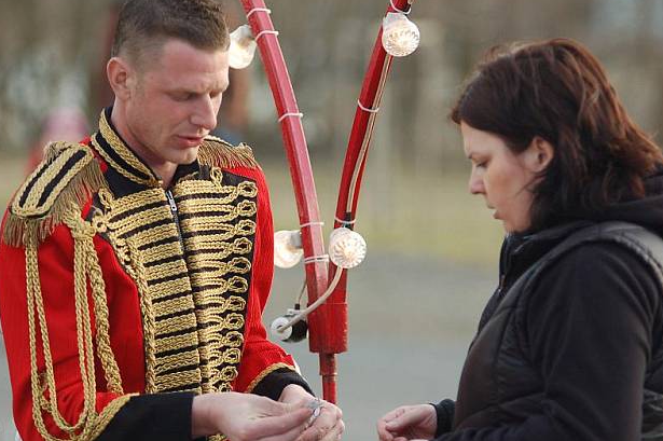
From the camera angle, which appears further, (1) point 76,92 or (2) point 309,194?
(1) point 76,92

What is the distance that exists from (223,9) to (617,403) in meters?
1.40

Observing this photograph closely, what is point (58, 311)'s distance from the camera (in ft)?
16.2

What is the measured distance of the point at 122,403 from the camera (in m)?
4.89

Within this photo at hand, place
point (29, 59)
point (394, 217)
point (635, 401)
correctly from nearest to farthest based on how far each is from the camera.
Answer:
point (635, 401)
point (394, 217)
point (29, 59)

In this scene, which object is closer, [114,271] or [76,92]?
[114,271]

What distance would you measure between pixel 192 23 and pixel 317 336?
1101 millimetres

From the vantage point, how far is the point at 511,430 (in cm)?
459

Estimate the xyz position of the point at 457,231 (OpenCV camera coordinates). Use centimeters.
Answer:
(141, 12, 2986)

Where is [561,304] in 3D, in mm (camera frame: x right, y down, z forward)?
(389, 142, 4519)

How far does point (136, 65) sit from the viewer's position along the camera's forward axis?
5.12 meters

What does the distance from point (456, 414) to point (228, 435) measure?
45 centimetres

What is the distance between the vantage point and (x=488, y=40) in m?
46.6

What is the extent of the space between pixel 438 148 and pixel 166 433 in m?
38.7

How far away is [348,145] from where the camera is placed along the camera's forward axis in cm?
611

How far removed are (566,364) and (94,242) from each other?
1033 mm

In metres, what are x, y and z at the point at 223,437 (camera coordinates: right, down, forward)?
(-0.22, 0.44, 5.42)

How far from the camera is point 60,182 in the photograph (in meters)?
5.09

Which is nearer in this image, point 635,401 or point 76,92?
point 635,401

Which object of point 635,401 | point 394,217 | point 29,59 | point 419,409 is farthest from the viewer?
point 29,59

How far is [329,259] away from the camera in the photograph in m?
5.91

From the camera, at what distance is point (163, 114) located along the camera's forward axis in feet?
16.8

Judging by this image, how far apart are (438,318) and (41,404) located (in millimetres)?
15133
